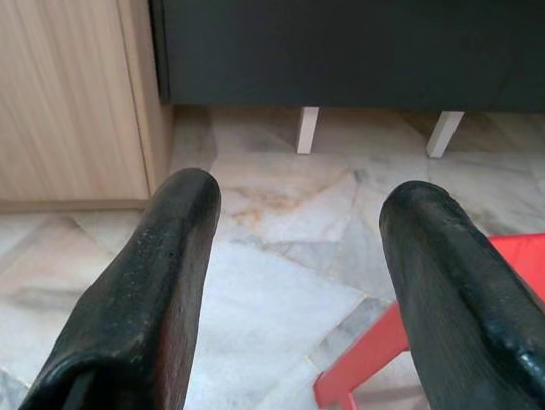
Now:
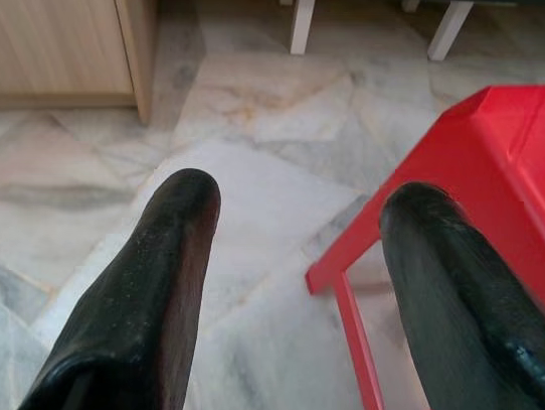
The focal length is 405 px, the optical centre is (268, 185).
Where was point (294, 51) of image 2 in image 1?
[300, 151]
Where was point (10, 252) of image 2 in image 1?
[22, 360]
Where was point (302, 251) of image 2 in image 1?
[309, 358]
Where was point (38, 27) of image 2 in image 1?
[67, 147]
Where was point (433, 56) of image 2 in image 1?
[432, 154]
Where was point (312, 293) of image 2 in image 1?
[320, 407]
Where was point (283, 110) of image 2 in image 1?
[289, 210]
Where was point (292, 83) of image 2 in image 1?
[298, 182]
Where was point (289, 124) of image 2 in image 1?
[295, 224]
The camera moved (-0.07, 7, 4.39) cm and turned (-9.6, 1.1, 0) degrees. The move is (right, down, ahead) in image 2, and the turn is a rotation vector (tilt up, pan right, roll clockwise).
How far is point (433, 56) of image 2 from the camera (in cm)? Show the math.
Match in image 1: (432, 154)
Lens distortion: small
With the camera's turn undone = (432, 154) rotated by (9.6, -1.1, 0) degrees = (427, 85)
Shift in y = 85 - 56 = 29 px
Pixels from centre = 85 - 185 = -100 px
Depth = (focal length × move down - pixels from centre × move ahead) / shift = (405 × 7 - (-100) × 4.39) / 29 = (2835 - (-439)) / 29 = 3274 / 29 = 112.9 cm
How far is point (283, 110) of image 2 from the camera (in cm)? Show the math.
Match in image 1: (289, 210)
Lens distortion: small
With the camera's turn undone = (289, 210) rotated by (9.6, -1.1, 0) degrees = (281, 142)
Shift in y = 142 - 110 = 32 px
Pixels from centre = 142 - 185 = -43 px
Depth = (focal length × move down - pixels from centre × move ahead) / shift = (405 × 7 - (-43) × 4.39) / 32 = (2835 - (-188.77)) / 32 = 3023.77 / 32 = 94.5 cm
